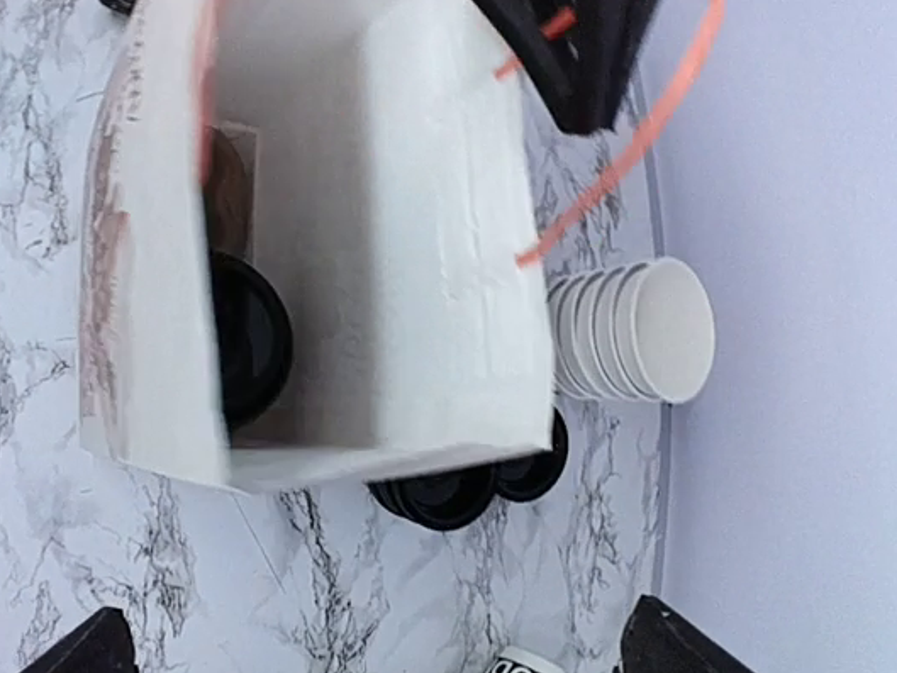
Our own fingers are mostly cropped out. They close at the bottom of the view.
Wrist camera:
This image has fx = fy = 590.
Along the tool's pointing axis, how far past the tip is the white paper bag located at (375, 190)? 21.6 cm.
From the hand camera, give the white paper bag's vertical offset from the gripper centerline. 3.8 cm up.
